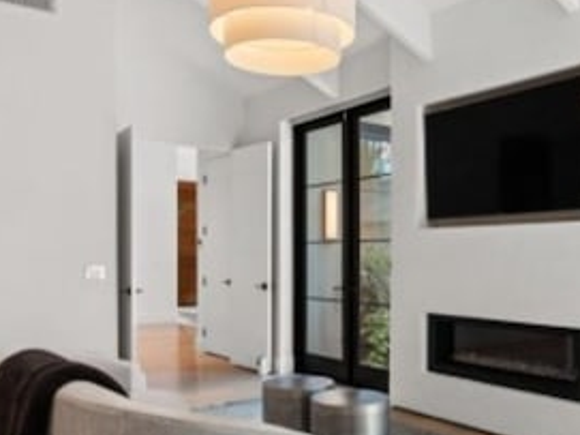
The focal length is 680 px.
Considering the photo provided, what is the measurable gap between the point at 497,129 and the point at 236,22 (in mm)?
2372

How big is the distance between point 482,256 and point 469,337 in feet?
2.05

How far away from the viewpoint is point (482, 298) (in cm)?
446

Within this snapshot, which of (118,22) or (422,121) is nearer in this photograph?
(422,121)

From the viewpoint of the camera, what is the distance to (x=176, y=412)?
1.87m

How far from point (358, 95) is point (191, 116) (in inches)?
81.7

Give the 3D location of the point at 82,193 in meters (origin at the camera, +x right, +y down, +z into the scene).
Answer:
(-1.65, -0.17, 5.75)

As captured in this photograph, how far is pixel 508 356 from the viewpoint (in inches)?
172

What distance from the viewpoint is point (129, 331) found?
19.7 ft

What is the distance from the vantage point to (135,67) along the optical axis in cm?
699

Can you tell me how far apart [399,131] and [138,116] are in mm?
2897

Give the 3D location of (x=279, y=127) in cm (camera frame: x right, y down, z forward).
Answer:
(-8, -88, 701)

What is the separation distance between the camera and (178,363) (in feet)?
24.3

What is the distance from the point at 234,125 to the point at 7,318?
10.5 feet

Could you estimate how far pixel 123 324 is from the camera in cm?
607

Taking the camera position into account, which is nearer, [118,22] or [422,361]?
[422,361]

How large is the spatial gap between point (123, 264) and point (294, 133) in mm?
2146

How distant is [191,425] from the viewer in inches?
71.3

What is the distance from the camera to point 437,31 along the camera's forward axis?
4.95 meters

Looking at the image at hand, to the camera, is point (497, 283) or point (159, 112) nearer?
point (497, 283)

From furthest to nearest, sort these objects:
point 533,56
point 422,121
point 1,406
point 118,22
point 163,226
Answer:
point 163,226
point 118,22
point 422,121
point 533,56
point 1,406

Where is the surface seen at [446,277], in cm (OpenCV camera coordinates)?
(113, 43, 478)

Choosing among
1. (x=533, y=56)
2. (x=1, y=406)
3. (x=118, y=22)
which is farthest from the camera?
(x=118, y=22)
